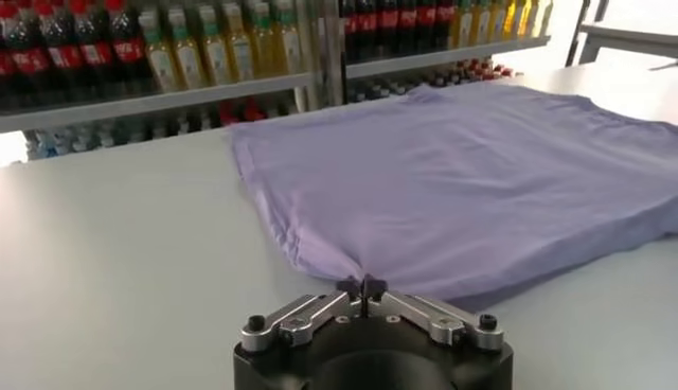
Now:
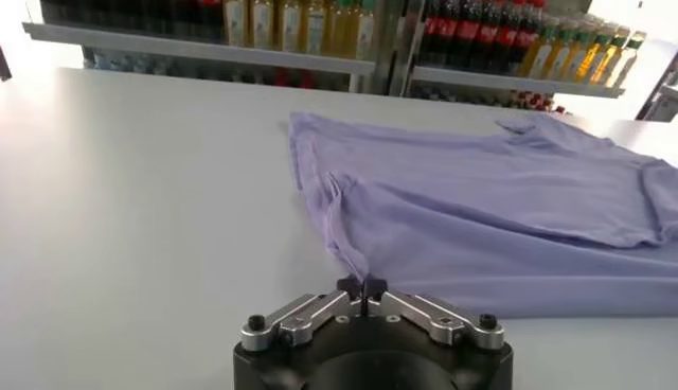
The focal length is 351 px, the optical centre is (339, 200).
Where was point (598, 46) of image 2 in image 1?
[515, 2]
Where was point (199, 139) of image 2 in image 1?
[136, 206]
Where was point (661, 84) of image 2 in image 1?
[580, 23]
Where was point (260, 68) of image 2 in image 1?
[203, 105]
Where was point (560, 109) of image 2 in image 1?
[499, 68]
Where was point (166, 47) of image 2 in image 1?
[103, 111]
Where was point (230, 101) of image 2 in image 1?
[163, 158]
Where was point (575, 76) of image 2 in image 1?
[503, 35]
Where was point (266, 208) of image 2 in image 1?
[205, 258]
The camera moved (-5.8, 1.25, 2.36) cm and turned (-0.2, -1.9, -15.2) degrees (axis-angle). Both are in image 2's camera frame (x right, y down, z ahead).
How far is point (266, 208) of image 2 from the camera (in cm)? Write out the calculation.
Same point in image 1: (205, 258)
Lens distortion: small
Without the rotation = (205, 258) rotated by (0.2, 1.9, 15.2) degrees = (208, 221)
Parallax in x = 208 - 266 = -58 px
Pixels from centre = 208 - 339 = -131 px
Depth = (focal length * move right - pixels from centre * move ahead) / parallax = (351 * (-5.8) - (-131) * 2.36) / (-58) = (-2035.8 - (-309.16)) / (-58) = -1726.64 / (-58) = 29.8 cm
